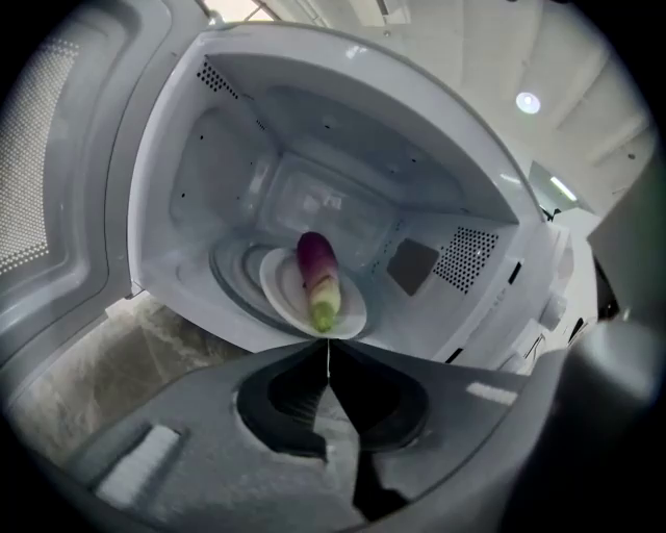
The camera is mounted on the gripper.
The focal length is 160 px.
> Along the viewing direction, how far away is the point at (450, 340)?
It's roughly 0.119 metres from the lens.
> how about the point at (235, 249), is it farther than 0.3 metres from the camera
No
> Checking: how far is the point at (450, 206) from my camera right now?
I'd say 0.166 metres.
